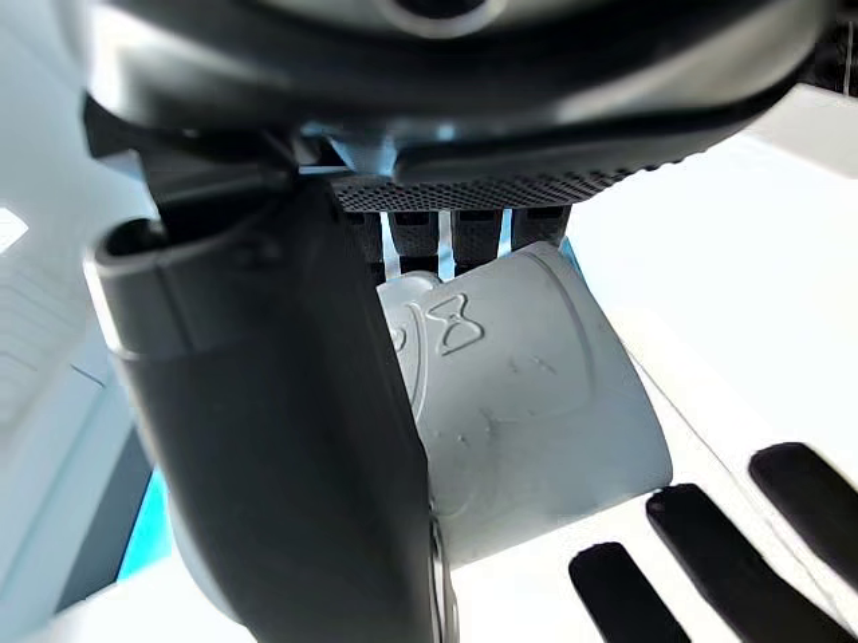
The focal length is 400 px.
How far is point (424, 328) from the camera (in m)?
0.109
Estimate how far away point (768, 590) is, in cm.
10.3
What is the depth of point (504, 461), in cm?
9.2
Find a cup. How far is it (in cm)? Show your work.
Location: (516, 390)
Edge pixels: (490, 261), (563, 523)
Apparent size = sqrt((563 - 490)^2 + (523 - 261)^2) = 272 px
Real size ≈ 6.8 cm
Depth = focal length * real size / apparent size = 400 * 6.8 / 272 = 10.0 cm
